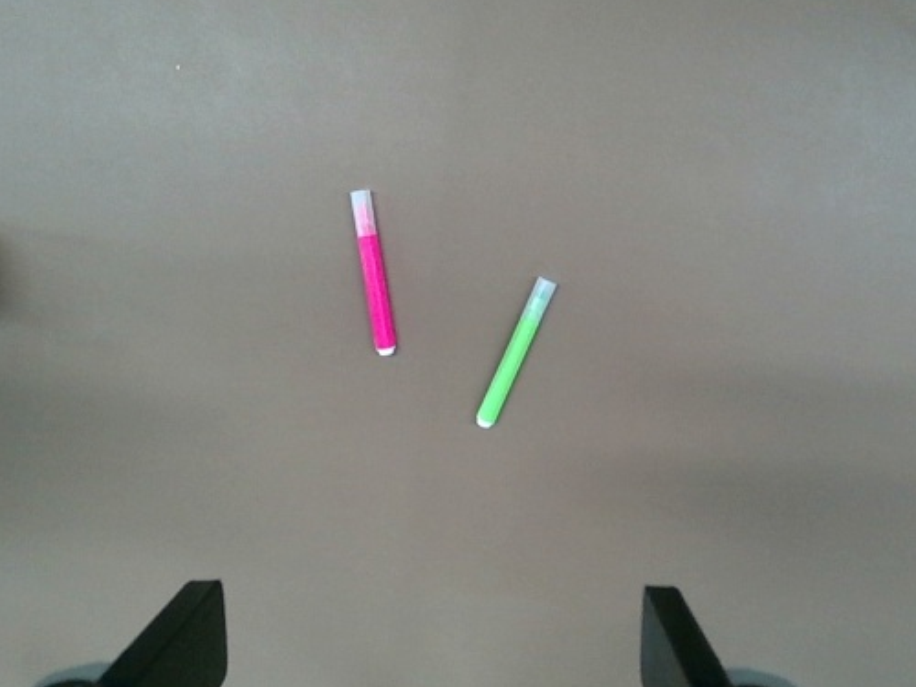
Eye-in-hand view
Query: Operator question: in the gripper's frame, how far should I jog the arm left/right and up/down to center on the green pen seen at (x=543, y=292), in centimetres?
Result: right 6 centimetres, then up 5 centimetres
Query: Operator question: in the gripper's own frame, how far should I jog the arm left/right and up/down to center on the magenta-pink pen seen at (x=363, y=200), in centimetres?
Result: left 8 centimetres, then up 13 centimetres
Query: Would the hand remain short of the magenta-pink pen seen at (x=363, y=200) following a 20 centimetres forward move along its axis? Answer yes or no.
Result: yes
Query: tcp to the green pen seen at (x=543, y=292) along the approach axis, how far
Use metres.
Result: 0.41 metres
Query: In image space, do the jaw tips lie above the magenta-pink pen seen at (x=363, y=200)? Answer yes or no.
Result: no
